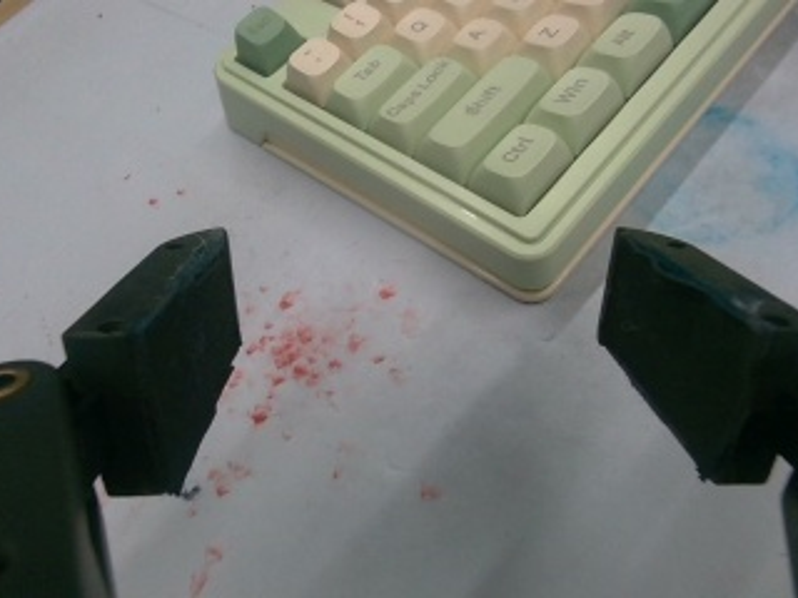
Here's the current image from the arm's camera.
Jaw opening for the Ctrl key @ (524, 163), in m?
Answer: Approximately 0.022 meters
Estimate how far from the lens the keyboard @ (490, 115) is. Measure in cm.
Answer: Approximately 14.3 centimeters
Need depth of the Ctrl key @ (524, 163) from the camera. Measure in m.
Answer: Approximately 0.133 meters
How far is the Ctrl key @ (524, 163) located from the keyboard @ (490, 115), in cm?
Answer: Approximately 1.9 centimeters
